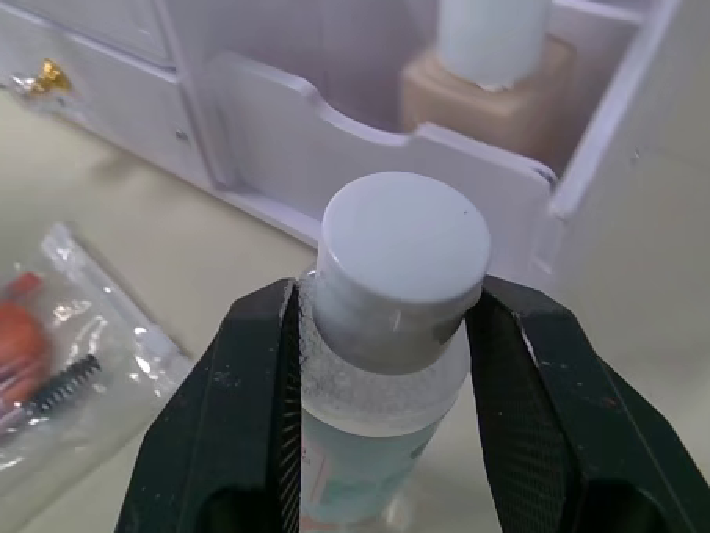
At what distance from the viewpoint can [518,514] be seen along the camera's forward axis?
0.248ft

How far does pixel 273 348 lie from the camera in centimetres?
7.4

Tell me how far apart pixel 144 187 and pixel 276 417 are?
194 millimetres

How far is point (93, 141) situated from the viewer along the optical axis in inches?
10.13

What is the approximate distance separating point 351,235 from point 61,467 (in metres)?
0.135

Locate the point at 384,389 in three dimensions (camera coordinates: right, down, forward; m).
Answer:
(0.004, 0.018, 0.094)

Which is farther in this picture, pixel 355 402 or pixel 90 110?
pixel 90 110

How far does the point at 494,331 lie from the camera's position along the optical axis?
3.44 inches

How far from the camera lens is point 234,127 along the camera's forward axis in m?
0.194

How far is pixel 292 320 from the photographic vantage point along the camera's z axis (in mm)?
86

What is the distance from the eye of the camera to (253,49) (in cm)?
18.7

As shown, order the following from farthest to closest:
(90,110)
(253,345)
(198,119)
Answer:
(90,110), (198,119), (253,345)

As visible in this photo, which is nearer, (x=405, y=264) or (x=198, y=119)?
(x=405, y=264)

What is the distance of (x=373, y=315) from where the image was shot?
0.083 metres

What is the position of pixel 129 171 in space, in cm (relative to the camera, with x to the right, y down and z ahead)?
(-9.1, -3.9, 24.5)

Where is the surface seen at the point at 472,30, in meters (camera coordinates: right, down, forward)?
(0.026, -0.052, 0.135)

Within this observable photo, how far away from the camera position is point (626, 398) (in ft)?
0.222

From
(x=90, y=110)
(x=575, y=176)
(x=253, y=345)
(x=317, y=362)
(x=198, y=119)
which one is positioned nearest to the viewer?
(x=253, y=345)

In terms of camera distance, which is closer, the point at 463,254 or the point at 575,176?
the point at 463,254

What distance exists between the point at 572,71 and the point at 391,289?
10.4cm

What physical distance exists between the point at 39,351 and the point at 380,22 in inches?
5.97

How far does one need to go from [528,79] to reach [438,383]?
81 mm

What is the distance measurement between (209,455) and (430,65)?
11.4 centimetres
